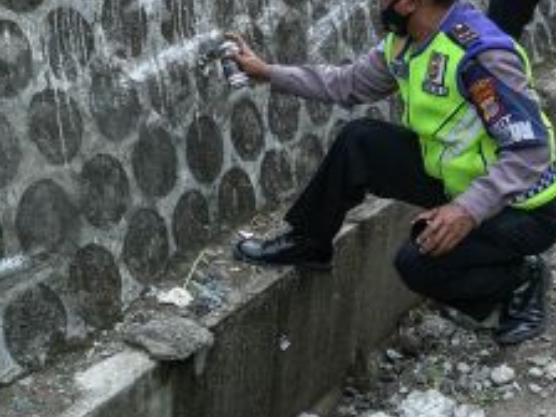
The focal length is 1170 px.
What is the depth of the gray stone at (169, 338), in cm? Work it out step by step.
Edge pixels: (123, 337), (214, 337)
Physical size ≈ 27.8 cm
Size in pixels = 214 - 123 = 91 px
Distance = focal length * physical size / size in pixels = 1170 * 27.8 / 91 = 357.4 cm
